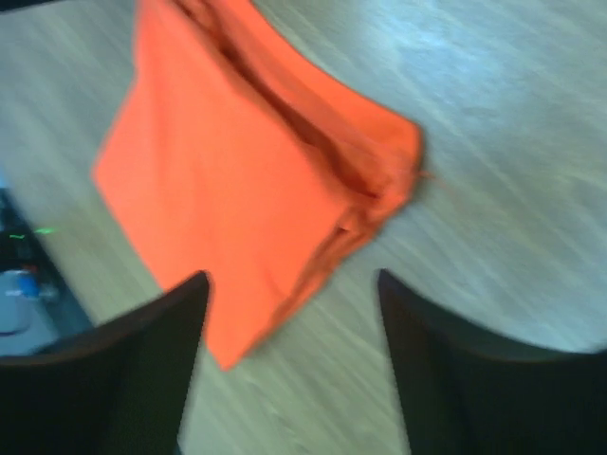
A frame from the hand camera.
Point (413, 44) has a depth from the camera of 19.2 cm.
Point (445, 379) appears at a camera distance of 6.2 cm.
The distance between the lens and point (57, 376) is 5.2 cm.
Looking at point (345, 272) and point (460, 280), the camera sits closer to point (460, 280).
In this image, the depth of point (478, 424) is roughly 5.6 cm.
